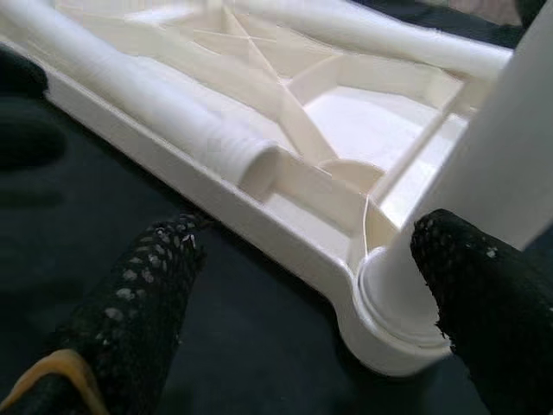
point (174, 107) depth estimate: 0.204m
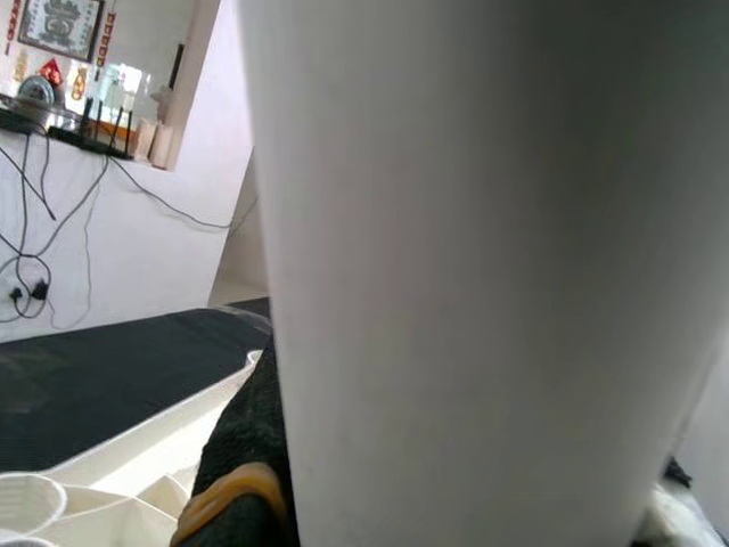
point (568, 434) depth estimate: 0.056m
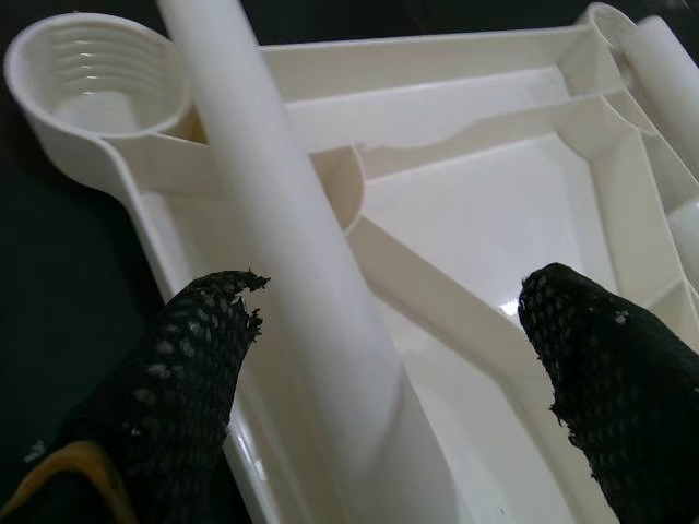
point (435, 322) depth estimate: 0.173m
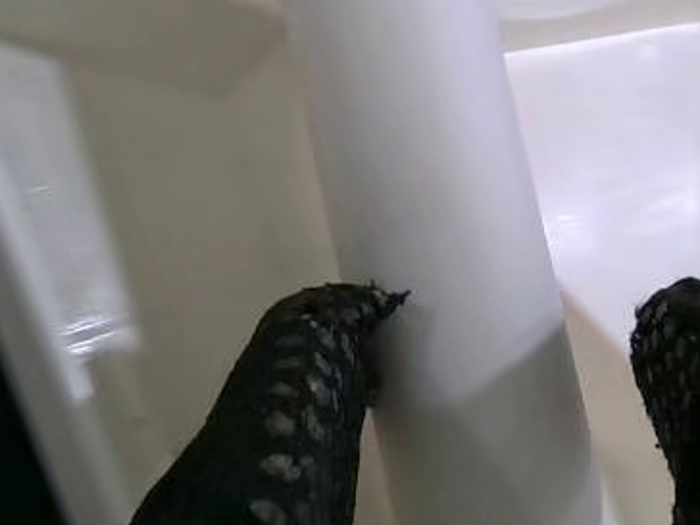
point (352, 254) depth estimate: 0.104m
